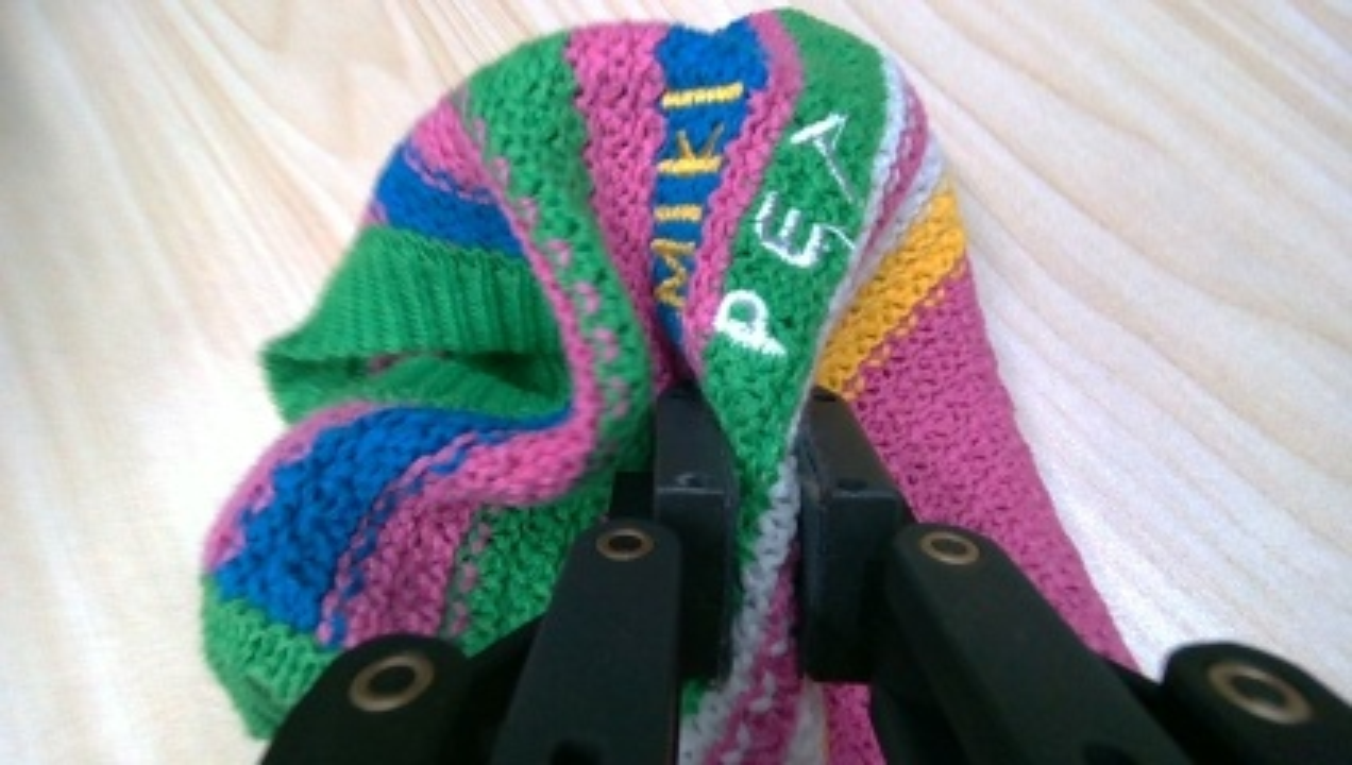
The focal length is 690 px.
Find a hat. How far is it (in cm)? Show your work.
Pixel: (658, 218)
Opposite edges: (205, 586), (974, 301)
Size in the image = sqrt((974 - 205)**2 + (586 - 301)**2) = 820 px
Physical size ~ 11.3 cm
Distance = focal length * physical size / size in the image = 690 * 11.3 / 820 = 9.5 cm
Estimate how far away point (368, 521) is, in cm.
8.9
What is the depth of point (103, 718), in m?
0.136
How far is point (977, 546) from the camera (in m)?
0.070
